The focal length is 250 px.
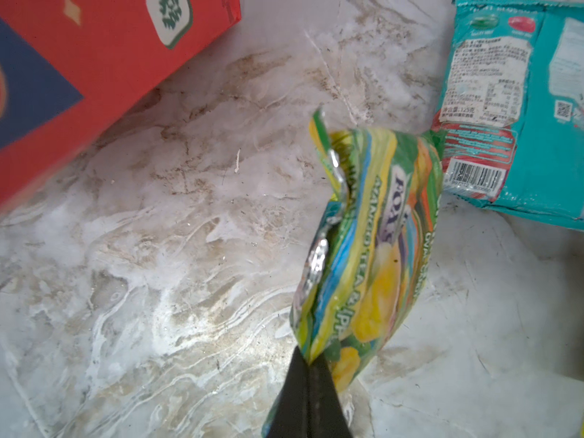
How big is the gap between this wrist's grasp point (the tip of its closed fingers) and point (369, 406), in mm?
145

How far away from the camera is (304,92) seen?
20.5 centimetres

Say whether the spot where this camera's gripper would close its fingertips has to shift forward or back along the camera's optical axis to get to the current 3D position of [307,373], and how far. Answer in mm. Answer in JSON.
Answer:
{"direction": "back", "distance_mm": 18}

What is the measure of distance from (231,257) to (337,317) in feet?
0.480

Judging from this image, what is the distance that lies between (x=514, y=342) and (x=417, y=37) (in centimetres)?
24.2

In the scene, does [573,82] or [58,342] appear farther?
[58,342]

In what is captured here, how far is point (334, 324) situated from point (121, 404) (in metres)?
0.239

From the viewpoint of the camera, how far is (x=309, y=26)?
0.674 ft

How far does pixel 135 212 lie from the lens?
220 mm

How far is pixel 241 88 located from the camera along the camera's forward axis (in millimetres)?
212

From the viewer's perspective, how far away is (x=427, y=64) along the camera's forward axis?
7.61 inches

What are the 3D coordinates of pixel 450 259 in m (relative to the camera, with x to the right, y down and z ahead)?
(0.127, 0.030, 0.188)

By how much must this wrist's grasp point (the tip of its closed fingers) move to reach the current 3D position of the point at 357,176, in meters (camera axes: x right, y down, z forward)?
(0.014, -0.063, -0.018)

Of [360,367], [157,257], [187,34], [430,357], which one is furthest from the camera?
[157,257]

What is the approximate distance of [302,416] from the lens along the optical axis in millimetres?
63

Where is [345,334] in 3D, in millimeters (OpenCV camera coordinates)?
(18, 36, 81)

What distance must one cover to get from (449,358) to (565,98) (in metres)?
0.192

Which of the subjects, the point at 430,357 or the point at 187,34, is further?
the point at 430,357

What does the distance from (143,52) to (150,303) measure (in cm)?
17.7

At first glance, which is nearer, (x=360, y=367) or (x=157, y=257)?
(x=360, y=367)

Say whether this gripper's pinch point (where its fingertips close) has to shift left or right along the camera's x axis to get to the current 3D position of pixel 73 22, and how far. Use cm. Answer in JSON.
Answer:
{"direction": "left", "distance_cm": 8.1}

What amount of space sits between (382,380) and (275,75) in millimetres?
251

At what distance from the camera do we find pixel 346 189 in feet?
0.253

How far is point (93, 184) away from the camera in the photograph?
22.5 cm

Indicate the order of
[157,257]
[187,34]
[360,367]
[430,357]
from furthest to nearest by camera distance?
[157,257], [430,357], [187,34], [360,367]

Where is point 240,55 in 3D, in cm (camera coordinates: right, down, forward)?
(-4.3, -13.0, 21.2)

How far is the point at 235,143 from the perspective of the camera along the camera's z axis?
21.1 cm
